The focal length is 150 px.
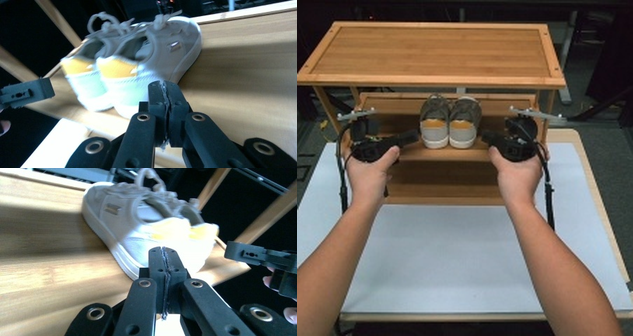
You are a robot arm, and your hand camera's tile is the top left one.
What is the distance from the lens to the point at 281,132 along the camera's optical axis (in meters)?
0.104

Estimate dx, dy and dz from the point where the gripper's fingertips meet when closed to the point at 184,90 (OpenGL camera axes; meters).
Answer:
(0.030, 0.000, -0.051)

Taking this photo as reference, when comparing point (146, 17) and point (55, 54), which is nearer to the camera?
point (55, 54)

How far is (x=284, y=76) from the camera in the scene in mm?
131

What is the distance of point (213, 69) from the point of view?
167 mm

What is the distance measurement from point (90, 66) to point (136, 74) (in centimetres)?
6.0

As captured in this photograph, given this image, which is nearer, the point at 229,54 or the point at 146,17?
the point at 229,54

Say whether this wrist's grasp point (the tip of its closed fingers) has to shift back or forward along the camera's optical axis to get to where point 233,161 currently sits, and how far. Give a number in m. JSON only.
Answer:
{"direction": "back", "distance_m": 0.066}

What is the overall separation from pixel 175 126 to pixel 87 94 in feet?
0.408

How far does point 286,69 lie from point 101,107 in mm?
187

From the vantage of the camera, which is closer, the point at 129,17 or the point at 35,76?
the point at 35,76

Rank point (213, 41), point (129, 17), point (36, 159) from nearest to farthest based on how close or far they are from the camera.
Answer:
point (213, 41) < point (36, 159) < point (129, 17)

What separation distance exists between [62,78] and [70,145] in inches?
9.02

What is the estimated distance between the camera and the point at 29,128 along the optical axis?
0.941 m

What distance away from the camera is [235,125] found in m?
0.119

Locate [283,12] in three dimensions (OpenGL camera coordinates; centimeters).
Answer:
(16.8, 8.9, -18.8)

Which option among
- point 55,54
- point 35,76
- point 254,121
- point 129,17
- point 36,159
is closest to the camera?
point 254,121

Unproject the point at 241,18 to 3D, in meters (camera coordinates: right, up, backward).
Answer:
(0.130, 0.092, -0.212)

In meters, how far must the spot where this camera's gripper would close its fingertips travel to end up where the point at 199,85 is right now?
0.065

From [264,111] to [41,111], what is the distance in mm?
288

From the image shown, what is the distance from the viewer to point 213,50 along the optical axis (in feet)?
0.619

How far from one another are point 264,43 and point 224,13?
9.3 centimetres

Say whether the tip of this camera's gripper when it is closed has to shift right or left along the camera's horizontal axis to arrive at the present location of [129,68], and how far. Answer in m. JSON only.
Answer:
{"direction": "left", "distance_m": 0.024}

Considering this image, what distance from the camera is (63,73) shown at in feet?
1.024

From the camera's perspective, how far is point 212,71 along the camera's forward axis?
166 millimetres

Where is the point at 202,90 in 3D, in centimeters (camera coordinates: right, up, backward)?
(5.4, -0.7, -15.4)

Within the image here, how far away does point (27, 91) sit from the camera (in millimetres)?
155
